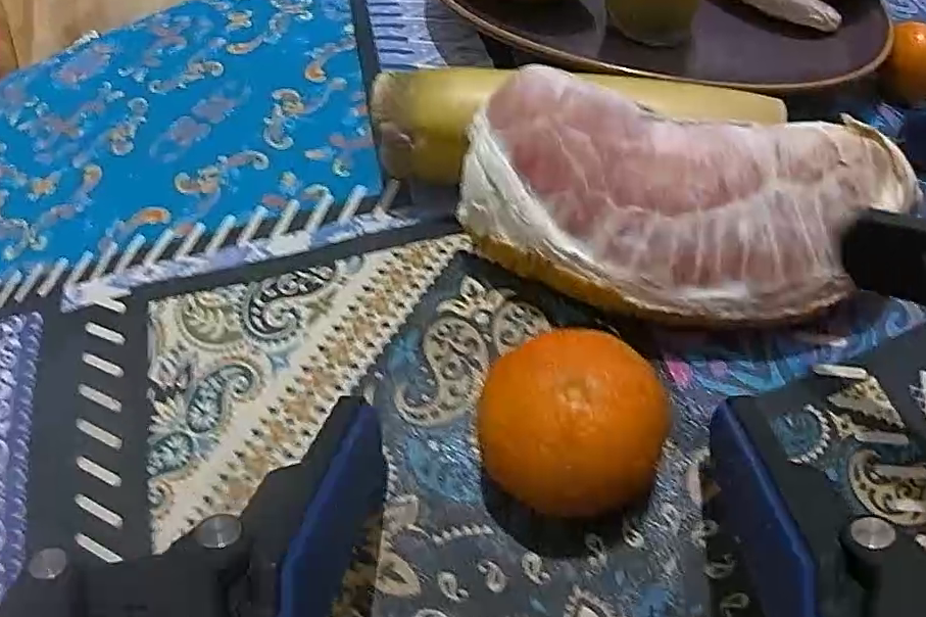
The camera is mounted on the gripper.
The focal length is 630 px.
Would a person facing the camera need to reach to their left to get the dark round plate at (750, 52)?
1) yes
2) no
1
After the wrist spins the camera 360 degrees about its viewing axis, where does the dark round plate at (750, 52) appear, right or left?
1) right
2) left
1
